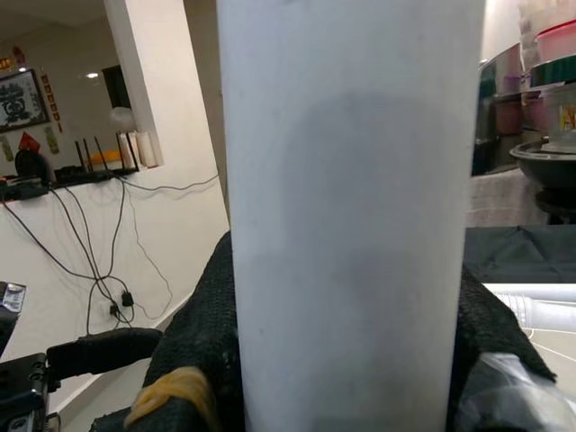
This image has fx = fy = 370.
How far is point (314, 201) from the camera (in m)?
0.06
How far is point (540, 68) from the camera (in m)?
0.81
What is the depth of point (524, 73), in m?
1.07
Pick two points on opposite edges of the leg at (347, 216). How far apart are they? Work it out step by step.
Physical size ≈ 4.0 cm
Edges: (230, 216), (465, 216)
Apparent size = 465 - 230 = 235 px
